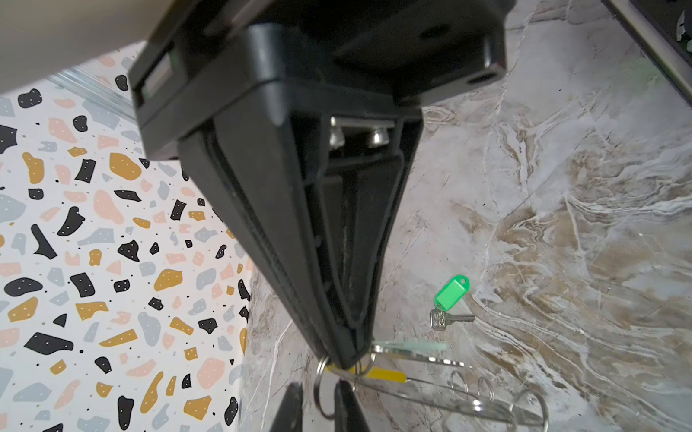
Prompt: please estimate depth for pixel (397, 398)
Report lengths in metres. Leave out the unit.
Response: 0.359

Prompt: Is pixel (641, 80) at a shallower depth than pixel (640, 372)? (yes/no)
Response: no

Prompt: Say the depth of the green tagged key at (451, 293). Report lengths in metres. Leave out the unit.
Response: 0.362

Prompt: Determine the distance from pixel (490, 191) to the green tagged key at (451, 293). Report lengths in metres. Leave out the unit.
Response: 0.126

Prompt: Need to know if pixel (126, 395) is further from the camera than pixel (336, 396). (yes/no)
Response: yes

Prompt: What's the z-distance of pixel (490, 191) from the camera in metres? Leave out the unit.
Response: 0.380

